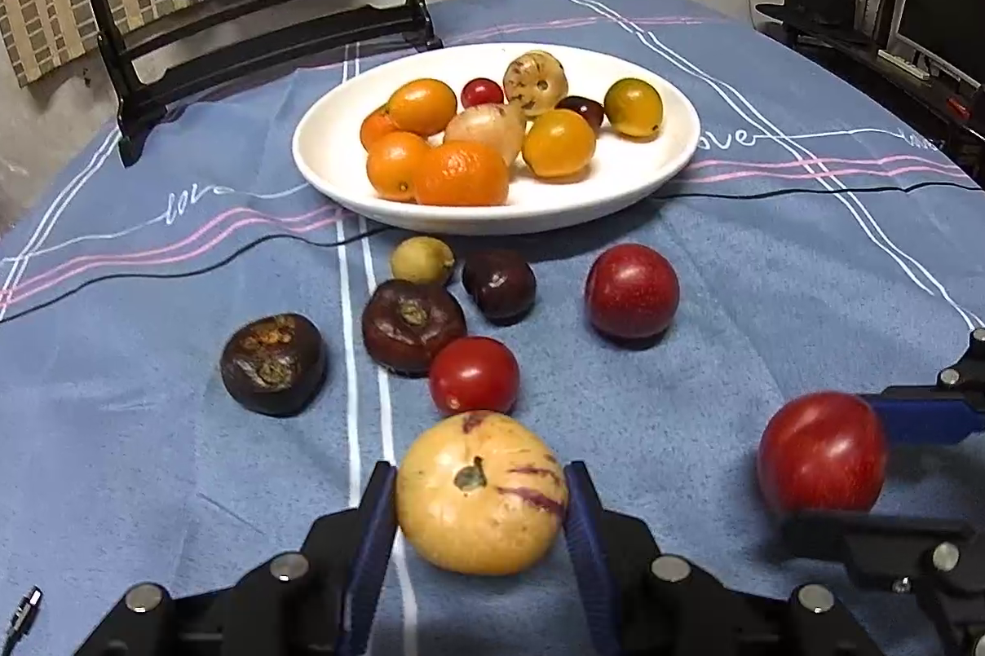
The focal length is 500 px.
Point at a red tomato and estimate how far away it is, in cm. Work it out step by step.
Position in the image: (475, 370)
Endpoints: (429, 376), (518, 373)
Span in pixels = √((518 − 429)² + (376 − 373)²) = 89 px
Actual span ≈ 3.1 cm
Distance = focal length × actual span / span in pixels = 500 × 3.1 / 89 = 17.4 cm
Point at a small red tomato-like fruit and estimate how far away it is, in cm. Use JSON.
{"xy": [824, 444], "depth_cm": 10.6}
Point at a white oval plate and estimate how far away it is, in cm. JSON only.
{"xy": [335, 120], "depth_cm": 31.8}
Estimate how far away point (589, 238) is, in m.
0.243
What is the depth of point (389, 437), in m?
0.181
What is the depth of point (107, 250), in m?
0.281
